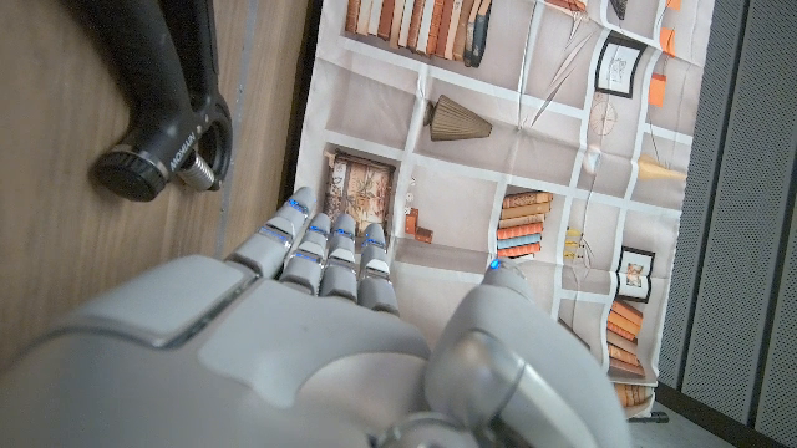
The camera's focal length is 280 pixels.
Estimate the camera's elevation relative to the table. 106 mm.
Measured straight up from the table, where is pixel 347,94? 86 mm.
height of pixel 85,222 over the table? 0 mm.
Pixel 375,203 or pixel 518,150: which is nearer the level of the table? Pixel 375,203.
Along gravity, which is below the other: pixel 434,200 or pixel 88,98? Pixel 88,98.
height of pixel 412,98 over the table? 199 mm.
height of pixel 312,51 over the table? 20 mm.
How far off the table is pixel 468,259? 361 mm.
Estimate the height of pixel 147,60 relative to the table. 16 mm.
